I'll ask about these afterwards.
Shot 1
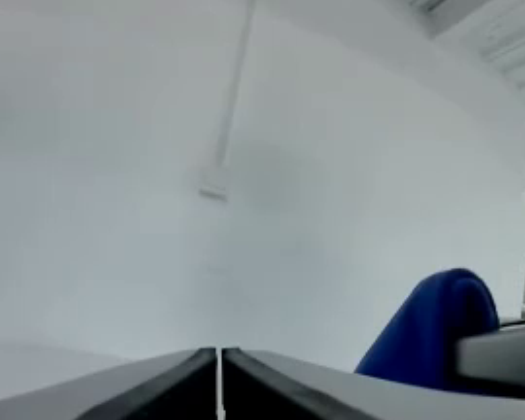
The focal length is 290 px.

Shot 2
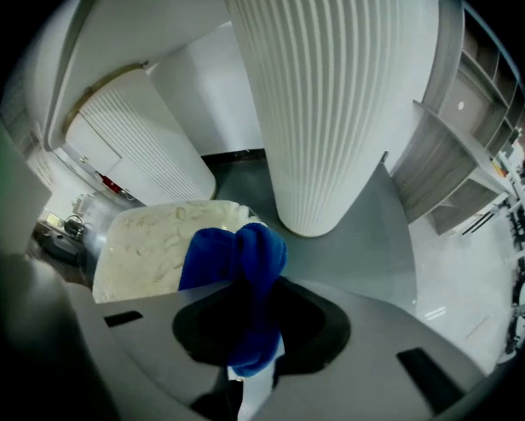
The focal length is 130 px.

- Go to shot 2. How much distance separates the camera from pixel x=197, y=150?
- Pixel x=197, y=150 sits about 32.2 inches away.
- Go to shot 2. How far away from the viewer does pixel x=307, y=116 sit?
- I'd estimate 6.1 inches.
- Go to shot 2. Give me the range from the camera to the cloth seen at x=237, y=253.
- Depth: 3.8 inches.
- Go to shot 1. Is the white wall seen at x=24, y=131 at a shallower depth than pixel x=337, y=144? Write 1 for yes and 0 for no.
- 1
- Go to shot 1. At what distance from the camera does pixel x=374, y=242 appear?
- 43.3 inches or so.
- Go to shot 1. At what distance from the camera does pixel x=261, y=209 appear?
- 37.2 inches.
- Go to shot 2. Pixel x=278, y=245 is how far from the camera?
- Estimated at 3.9 inches.
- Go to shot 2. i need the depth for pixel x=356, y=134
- Estimated at 5.8 inches.
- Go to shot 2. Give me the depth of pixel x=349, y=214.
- It's 20.4 inches away.
